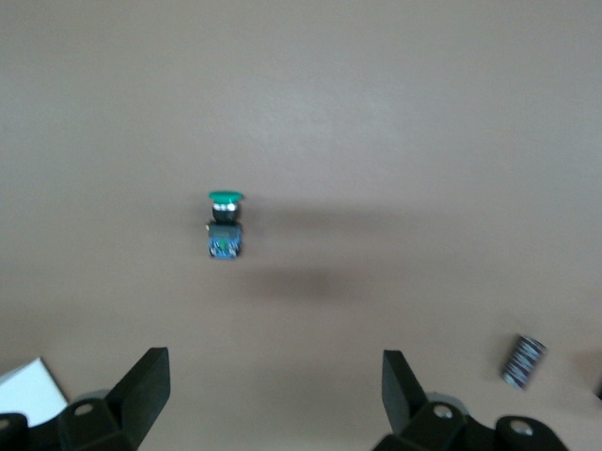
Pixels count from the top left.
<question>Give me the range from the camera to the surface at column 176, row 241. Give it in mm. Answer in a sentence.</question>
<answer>The surface at column 176, row 241 appears at a camera distance of 461 millimetres.</answer>
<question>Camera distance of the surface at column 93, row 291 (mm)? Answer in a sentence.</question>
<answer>In camera coordinates, the surface at column 93, row 291 has a depth of 475 millimetres.</answer>
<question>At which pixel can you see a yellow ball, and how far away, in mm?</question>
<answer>I don't see the yellow ball anywhere in the frame.</answer>
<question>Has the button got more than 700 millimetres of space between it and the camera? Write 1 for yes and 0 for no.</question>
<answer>0</answer>
